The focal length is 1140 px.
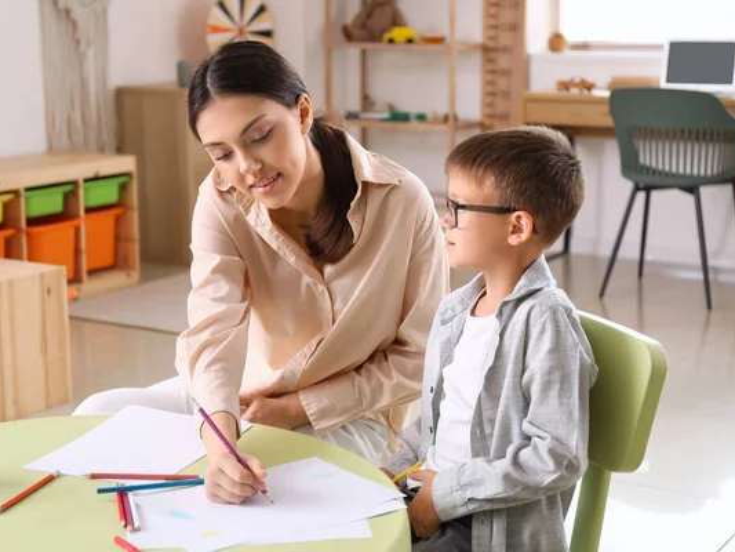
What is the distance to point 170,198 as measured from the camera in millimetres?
5331

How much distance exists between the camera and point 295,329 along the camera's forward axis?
1854 mm

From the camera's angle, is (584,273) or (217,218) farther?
(584,273)

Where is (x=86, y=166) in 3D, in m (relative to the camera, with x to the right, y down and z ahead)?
(-1.15, -0.45, 4.69)

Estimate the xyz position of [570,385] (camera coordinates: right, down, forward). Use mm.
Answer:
(239, 129, 1351)

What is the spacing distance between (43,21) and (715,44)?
114 inches

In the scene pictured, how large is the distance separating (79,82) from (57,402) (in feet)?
7.36

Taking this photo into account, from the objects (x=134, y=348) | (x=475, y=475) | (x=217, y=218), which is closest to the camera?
(x=475, y=475)

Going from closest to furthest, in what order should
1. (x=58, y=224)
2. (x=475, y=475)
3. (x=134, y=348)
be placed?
1. (x=475, y=475)
2. (x=134, y=348)
3. (x=58, y=224)

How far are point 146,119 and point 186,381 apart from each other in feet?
12.1

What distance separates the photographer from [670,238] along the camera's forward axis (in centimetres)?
544

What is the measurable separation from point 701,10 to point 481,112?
1175 mm

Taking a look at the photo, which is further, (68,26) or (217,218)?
(68,26)

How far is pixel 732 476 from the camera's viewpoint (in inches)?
108

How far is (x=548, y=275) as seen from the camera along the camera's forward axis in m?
1.46

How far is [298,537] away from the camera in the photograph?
114 centimetres

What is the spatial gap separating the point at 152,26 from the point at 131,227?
42.9 inches

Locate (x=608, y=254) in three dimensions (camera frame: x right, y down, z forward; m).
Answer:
(1.18, -0.10, 5.59)

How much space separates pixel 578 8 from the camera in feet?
18.7

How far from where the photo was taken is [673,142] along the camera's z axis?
16.7ft

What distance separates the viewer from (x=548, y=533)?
4.63ft

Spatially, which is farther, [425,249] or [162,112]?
[162,112]

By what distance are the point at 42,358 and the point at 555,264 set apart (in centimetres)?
279
